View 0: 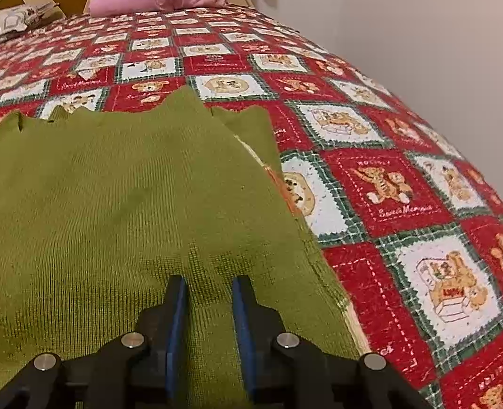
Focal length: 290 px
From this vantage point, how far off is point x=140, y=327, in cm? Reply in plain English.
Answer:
Estimated at 8.0 cm.
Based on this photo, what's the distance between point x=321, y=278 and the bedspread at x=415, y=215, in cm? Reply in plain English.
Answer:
I'd say 11.9 cm.
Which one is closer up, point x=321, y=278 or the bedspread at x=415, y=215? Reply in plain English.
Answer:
That would be point x=321, y=278.
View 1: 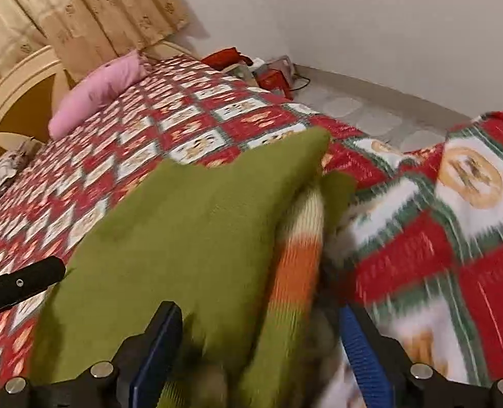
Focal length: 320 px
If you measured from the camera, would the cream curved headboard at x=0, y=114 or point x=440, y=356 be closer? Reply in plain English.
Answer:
Point x=440, y=356 is closer.
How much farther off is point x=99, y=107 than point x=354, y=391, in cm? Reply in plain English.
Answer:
Depth difference is 126.0 cm.
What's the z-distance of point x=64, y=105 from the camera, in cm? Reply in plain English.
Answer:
Roughly 137.5 cm.
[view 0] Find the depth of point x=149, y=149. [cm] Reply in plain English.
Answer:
17.9 cm.
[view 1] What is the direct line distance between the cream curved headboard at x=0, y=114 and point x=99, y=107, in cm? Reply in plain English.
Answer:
Just about 93.2 cm.
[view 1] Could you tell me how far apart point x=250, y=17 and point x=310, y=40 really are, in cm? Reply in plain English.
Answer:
56.7 cm or so.
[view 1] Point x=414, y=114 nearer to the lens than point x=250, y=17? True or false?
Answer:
true
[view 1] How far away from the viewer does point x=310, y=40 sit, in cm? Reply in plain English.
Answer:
172.0 cm or so.
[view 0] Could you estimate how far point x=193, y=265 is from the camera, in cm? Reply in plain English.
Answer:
Its depth is about 12.2 cm.
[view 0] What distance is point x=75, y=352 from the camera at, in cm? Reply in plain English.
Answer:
Somewhere near 8.9 cm.
